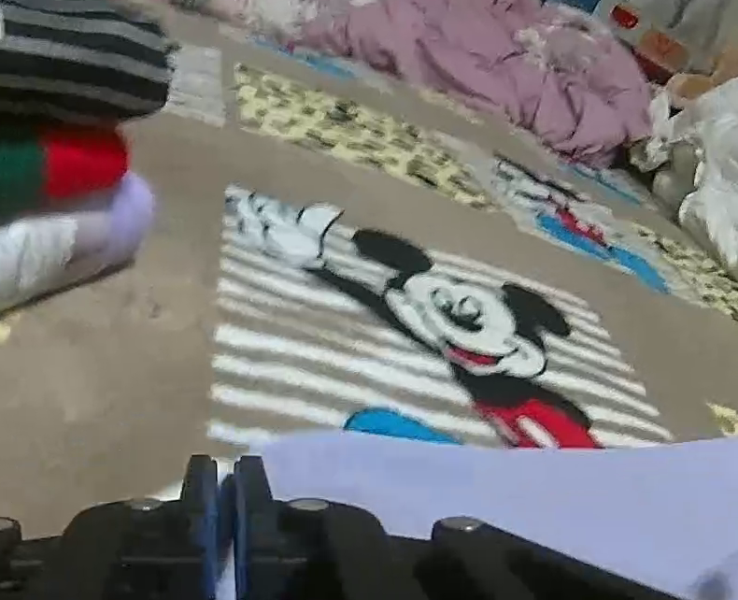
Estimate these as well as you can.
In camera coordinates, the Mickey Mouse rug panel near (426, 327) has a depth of 388 mm.
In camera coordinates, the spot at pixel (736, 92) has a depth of 1315 mm.
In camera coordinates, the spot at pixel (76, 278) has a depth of 271 mm.
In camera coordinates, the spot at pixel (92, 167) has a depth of 242 mm.
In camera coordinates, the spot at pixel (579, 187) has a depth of 1061 mm.
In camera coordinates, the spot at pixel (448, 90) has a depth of 1326 mm.
